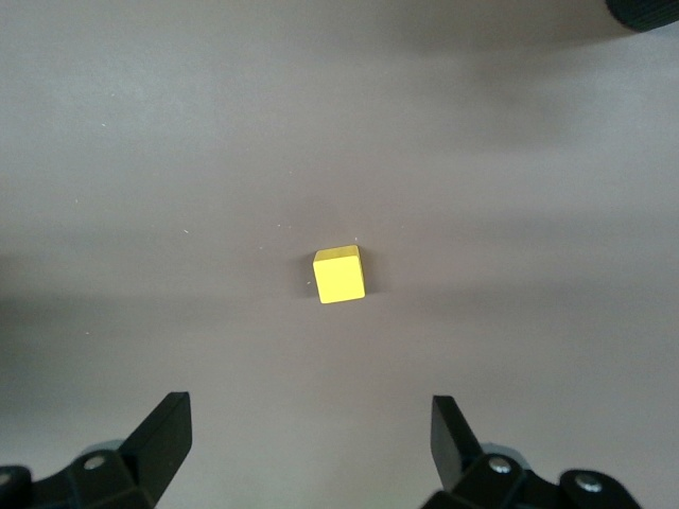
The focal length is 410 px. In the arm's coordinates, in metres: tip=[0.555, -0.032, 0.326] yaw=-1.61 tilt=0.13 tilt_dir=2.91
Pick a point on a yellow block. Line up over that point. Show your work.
Yellow block: at (337, 270)
Going straight down, the gripper lands at: (337, 239)
Error right in the picture ≈ 0.002 m
Error up in the picture ≈ -0.024 m
Picture right, in the arm's axes = (cos(yaw), sin(yaw)) = (cos(-1.61), sin(-1.61)) = (-0.039, -0.999)
Picture up, in the arm's axes = (-sin(yaw), cos(yaw)) = (0.999, -0.039)
Move = error right · picture right + error up · picture up = 0.002 · (-0.039, -0.999) + (-0.024) · (0.999, -0.039) = (-0.024, -0.001) m
Goal = tip + move = (0.555, -0.032) + (-0.024, -0.001) = (0.531, -0.033) m
Distance to move = √((-0.024)² + (-0.001)²) = 0.024 m
Lined up to begin with (within 0.02 m)? 0.024 ≥ 0.02, so no
